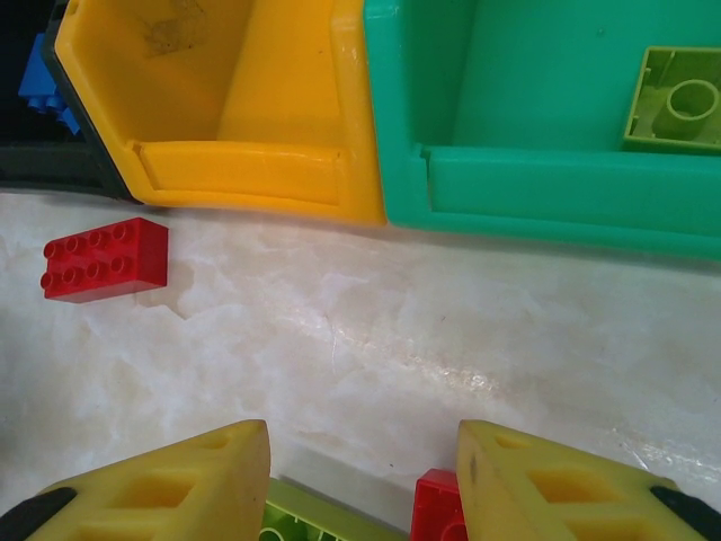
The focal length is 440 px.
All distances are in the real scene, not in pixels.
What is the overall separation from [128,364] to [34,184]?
0.106 m

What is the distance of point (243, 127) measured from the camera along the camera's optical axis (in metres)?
0.221

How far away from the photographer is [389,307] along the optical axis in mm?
179

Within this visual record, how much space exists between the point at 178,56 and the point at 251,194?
0.268ft

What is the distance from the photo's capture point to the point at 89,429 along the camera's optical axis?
223 mm

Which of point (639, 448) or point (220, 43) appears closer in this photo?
point (639, 448)

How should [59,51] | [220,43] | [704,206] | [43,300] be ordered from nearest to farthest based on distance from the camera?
[704,206]
[59,51]
[220,43]
[43,300]

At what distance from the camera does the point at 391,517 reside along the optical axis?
162mm

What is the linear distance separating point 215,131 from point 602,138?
176mm

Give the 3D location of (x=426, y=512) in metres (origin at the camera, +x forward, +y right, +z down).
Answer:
(0.138, 0.021, 0.074)

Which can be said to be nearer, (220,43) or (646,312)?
(646,312)

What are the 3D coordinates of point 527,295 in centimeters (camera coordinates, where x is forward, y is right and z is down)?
(16.1, 6.1, 0.7)

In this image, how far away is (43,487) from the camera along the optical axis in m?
0.226

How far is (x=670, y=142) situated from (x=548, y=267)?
5.3cm

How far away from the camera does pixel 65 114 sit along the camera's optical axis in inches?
8.90

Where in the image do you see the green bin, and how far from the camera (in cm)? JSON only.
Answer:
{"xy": [542, 182], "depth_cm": 12.5}

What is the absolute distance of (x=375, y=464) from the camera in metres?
0.168

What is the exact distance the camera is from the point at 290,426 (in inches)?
7.25
